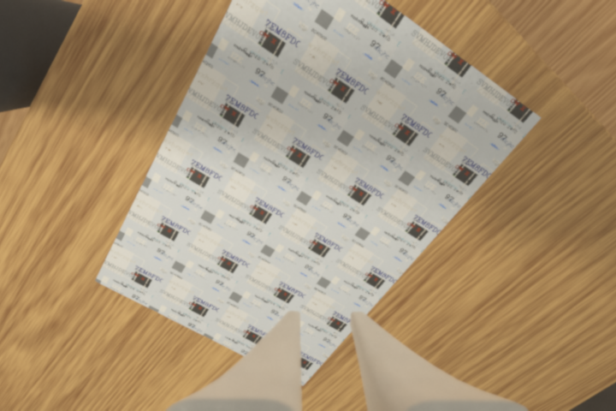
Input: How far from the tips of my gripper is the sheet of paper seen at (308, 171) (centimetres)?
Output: 16.1 centimetres.
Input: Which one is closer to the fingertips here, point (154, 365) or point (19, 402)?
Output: Point (154, 365).
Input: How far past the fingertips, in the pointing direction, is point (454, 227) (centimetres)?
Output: 16.0 centimetres.
